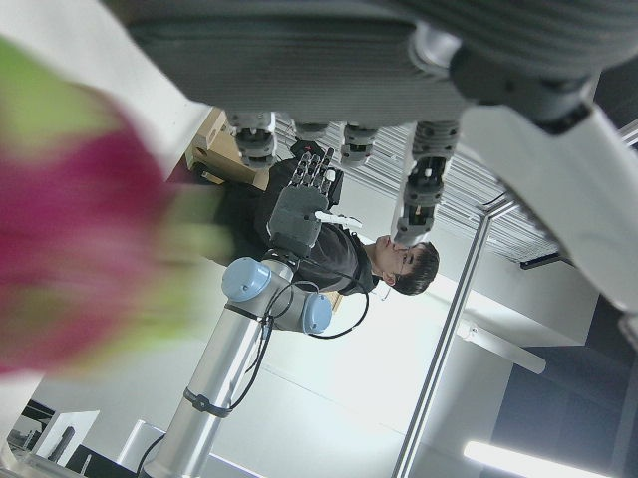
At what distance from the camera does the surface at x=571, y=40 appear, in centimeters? Roughly 6 cm.
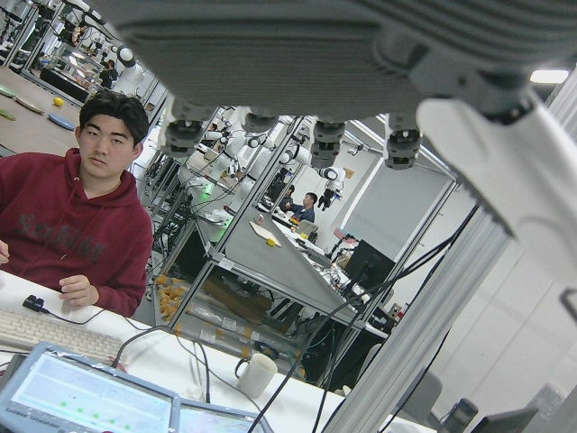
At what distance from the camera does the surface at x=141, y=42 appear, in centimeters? Roughly 8 cm.
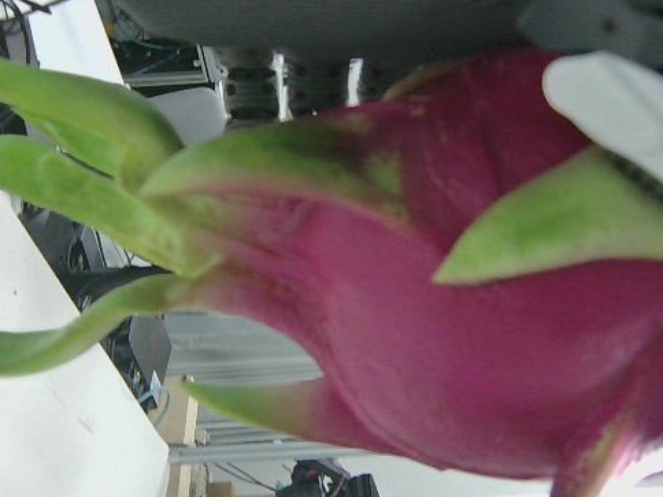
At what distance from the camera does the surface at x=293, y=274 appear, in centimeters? Roughly 10 cm.
